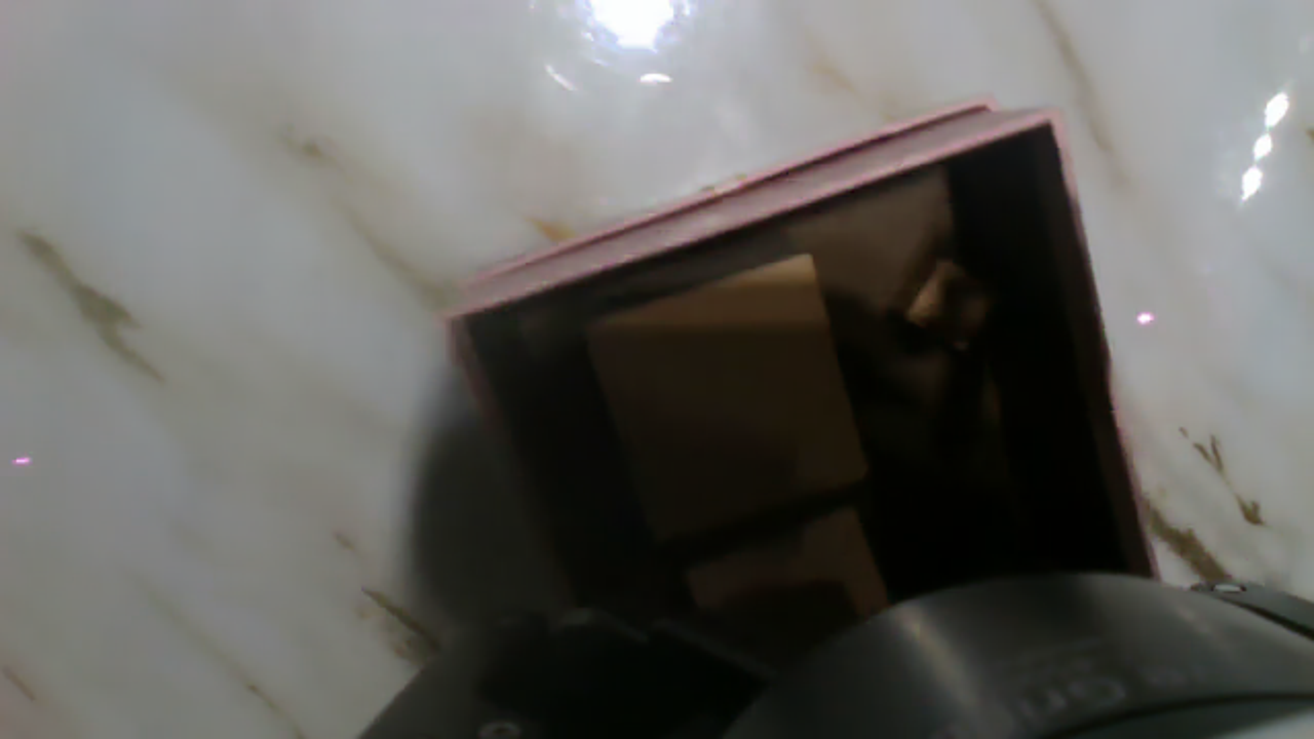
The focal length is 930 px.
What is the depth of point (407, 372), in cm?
28.9
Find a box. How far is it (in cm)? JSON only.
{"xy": [787, 372], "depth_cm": 22.7}
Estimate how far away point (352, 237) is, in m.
0.278
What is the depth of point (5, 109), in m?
0.264
